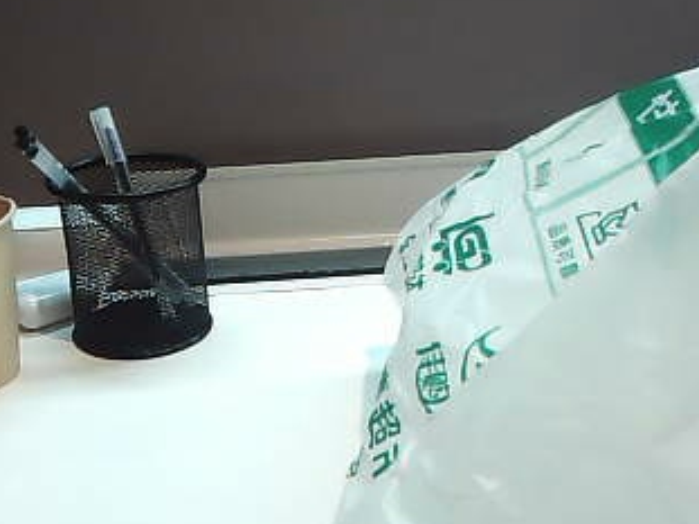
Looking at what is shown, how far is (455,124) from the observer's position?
777 mm

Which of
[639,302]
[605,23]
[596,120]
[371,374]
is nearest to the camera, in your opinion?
[639,302]

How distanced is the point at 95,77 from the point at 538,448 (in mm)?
552

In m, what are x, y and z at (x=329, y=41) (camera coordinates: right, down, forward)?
(-0.015, -0.160, 0.741)

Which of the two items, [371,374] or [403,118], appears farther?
[403,118]

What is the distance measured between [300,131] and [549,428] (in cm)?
52.8

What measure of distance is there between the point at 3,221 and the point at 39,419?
10.3 centimetres

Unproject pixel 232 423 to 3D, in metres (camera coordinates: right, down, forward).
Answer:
(-0.058, 0.080, 0.503)

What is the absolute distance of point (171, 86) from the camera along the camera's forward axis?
0.740 meters

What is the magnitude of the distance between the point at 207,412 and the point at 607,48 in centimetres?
43.4

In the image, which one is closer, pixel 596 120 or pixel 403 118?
pixel 596 120

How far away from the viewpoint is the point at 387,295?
0.649m

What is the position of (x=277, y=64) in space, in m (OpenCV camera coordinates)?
(-0.053, -0.145, 0.743)

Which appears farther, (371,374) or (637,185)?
(371,374)

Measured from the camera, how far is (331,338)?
23.24 inches

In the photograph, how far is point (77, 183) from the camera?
565 mm

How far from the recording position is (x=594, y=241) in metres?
0.345

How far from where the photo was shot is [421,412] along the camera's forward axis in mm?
339

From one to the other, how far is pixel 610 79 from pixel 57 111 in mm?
412

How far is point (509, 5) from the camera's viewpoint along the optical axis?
747 mm

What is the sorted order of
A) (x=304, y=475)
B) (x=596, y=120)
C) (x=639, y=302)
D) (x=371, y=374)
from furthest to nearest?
(x=371, y=374) > (x=304, y=475) > (x=596, y=120) > (x=639, y=302)

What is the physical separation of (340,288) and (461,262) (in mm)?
287

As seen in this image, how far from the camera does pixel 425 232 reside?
419 millimetres
